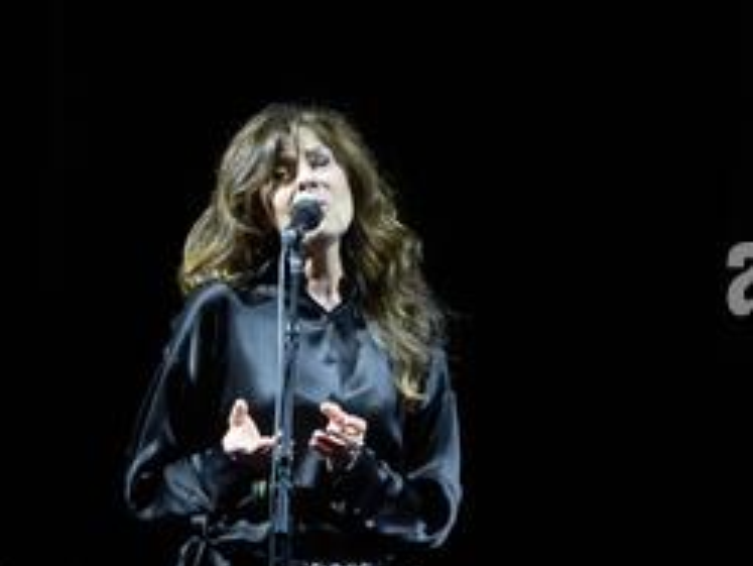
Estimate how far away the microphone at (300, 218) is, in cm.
707.4
